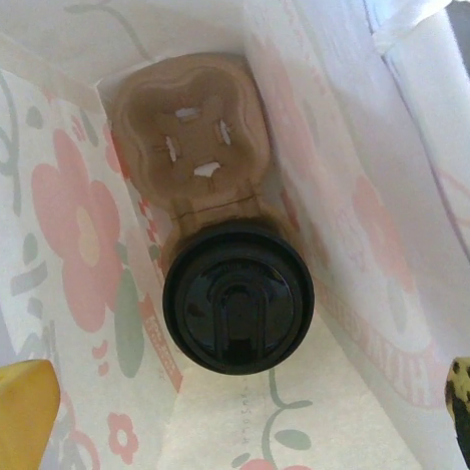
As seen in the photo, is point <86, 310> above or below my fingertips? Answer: above
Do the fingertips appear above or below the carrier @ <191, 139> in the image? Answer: below
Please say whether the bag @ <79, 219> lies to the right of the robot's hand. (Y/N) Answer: N
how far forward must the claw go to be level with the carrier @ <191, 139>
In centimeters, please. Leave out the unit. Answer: 25.9
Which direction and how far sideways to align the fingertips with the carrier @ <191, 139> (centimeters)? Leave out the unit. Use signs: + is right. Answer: -4.7
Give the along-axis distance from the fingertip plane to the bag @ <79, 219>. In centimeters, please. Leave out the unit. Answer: 11.1
